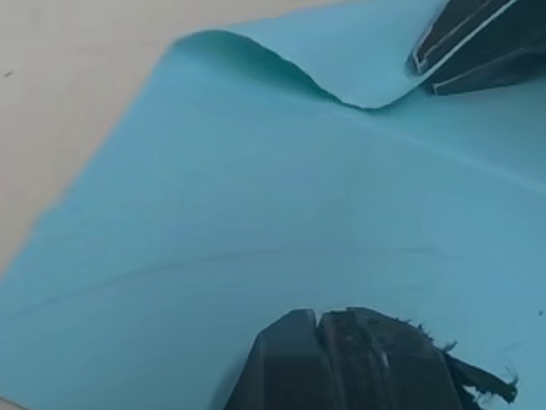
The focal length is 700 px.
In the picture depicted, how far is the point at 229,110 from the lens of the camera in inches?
4.66

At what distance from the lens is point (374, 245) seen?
0.107m

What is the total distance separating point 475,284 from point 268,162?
0.037 m

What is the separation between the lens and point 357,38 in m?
0.125

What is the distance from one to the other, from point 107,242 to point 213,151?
0.023 m

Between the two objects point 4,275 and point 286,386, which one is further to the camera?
point 4,275

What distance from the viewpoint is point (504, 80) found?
0.125 m

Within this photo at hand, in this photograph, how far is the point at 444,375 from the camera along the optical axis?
0.069 meters

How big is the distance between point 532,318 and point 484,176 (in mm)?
26

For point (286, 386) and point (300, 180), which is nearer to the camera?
point (286, 386)

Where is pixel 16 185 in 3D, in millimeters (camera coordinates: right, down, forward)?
(-40, -3, 109)

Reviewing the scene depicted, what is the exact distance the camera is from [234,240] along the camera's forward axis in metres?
0.103

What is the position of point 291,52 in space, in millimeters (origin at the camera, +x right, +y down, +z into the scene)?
(3, -25, 119)

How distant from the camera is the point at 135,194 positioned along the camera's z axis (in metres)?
0.108

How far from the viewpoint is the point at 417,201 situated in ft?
0.369

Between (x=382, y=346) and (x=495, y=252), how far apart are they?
0.144ft

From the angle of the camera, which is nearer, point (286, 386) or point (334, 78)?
point (286, 386)

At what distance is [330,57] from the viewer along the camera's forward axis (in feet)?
0.396

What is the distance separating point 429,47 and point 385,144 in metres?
0.020

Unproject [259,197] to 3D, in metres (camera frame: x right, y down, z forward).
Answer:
(-0.002, -0.001, 0.108)

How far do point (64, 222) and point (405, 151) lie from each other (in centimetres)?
5.5
